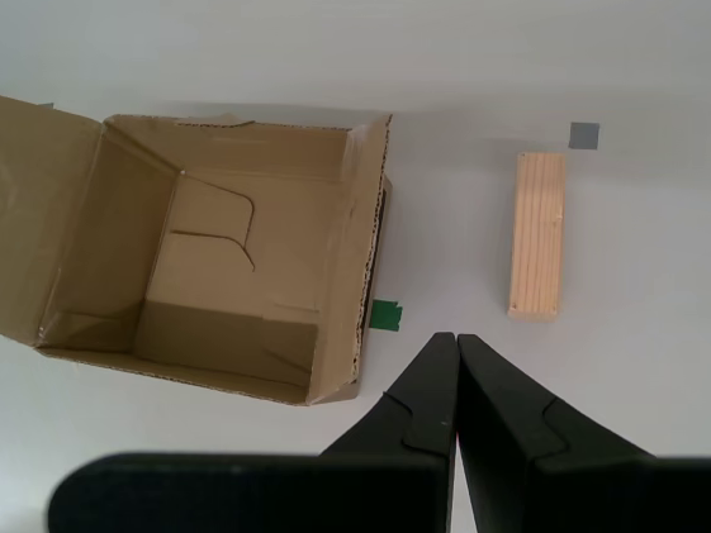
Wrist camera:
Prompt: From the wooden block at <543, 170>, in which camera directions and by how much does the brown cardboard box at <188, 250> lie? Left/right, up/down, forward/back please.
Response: left 32 cm; down 6 cm; forward 10 cm

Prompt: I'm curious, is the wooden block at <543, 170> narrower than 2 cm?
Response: no

